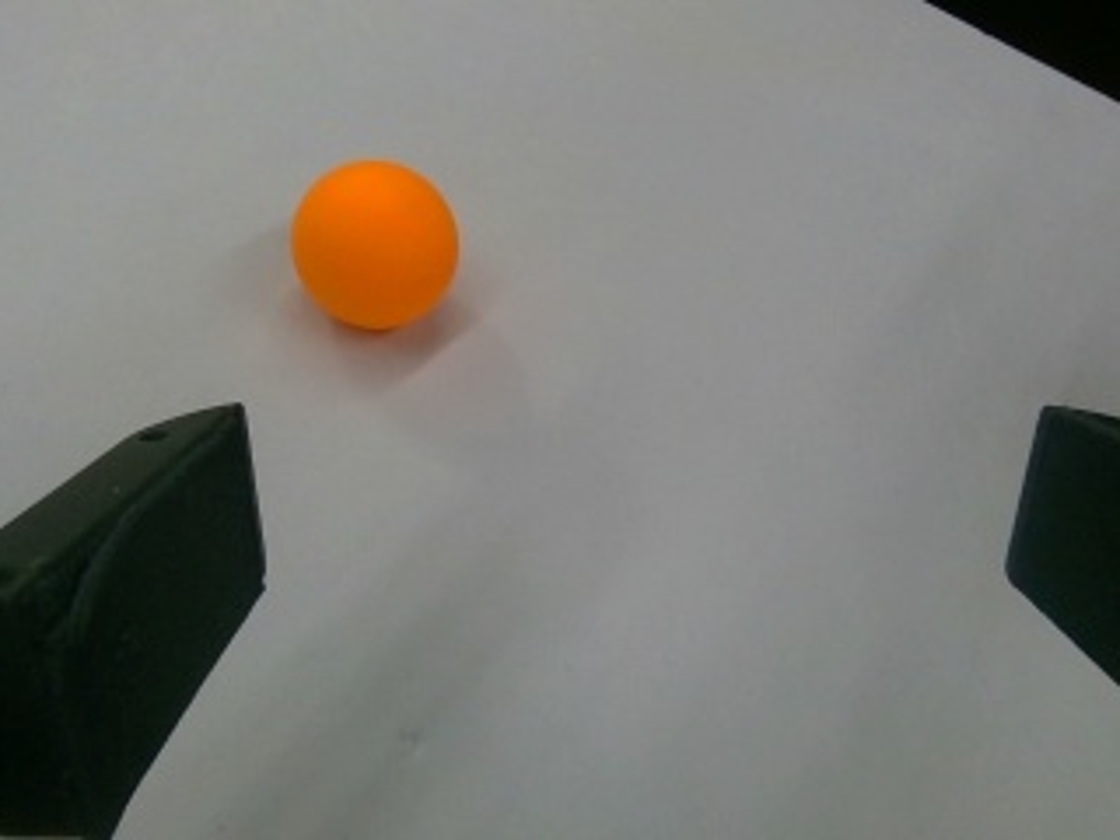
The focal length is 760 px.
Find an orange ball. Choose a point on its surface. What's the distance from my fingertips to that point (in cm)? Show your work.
Where the fingertips would meet: at (621, 433), depth ≈ 11.2 cm
Orange ball: at (376, 239), depth ≈ 17.5 cm
Forward = object depth − fingertip depth = 17.5 − 11.2 = 6.3 cm
Right of the fingertips ≈ -5.1 cm
Down from the fingertips ≈ -4.4 cm
Straight-line distance = √(forward² + right² + down²) = √(6.3² + (-5.1)² + (-4.4)²) = 9.2 cm
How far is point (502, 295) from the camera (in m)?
0.214
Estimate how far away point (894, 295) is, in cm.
24.6
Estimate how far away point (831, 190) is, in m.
0.268
